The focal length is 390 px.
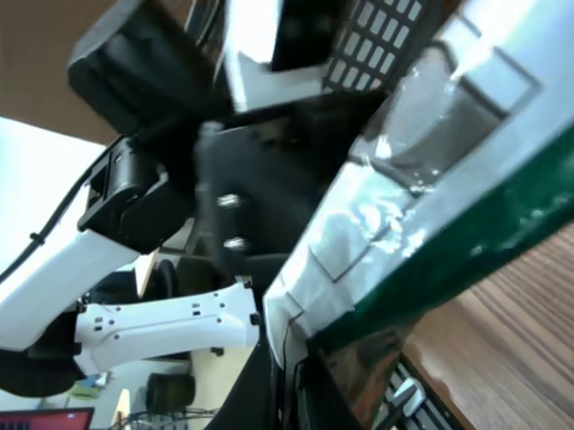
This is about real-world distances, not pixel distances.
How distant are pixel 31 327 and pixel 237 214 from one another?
0.285 m

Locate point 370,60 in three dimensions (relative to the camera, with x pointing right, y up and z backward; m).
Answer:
(0.109, 0.202, -0.504)

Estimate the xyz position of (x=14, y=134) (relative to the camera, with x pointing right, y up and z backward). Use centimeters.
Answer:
(-146.9, 43.6, -207.4)

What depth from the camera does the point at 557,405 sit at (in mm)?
322

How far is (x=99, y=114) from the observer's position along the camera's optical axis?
235 millimetres

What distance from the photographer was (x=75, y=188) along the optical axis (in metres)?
0.307

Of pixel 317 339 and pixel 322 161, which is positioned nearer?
pixel 317 339

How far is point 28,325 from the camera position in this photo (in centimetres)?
33.6

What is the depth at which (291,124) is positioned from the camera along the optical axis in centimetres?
19.3

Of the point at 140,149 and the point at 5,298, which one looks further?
the point at 5,298

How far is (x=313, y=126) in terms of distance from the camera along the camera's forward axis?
196 mm

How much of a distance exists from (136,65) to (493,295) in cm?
37.7

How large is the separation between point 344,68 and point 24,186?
2308 millimetres

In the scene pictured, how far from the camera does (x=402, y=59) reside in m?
0.524

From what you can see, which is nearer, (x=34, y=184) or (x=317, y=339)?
(x=317, y=339)

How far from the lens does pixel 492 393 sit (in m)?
0.369

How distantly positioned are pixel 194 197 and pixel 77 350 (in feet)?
0.774
